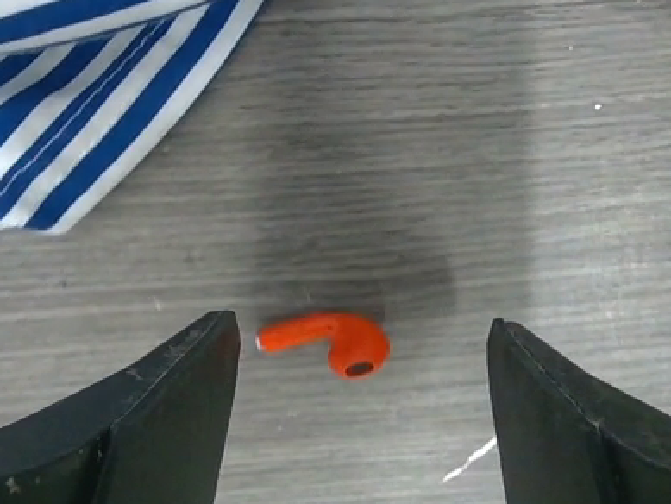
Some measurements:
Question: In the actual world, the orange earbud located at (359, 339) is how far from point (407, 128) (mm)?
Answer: 51 mm

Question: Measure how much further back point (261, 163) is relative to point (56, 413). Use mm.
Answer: 67 mm

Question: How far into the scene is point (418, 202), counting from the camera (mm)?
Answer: 159 mm

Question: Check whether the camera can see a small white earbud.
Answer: no

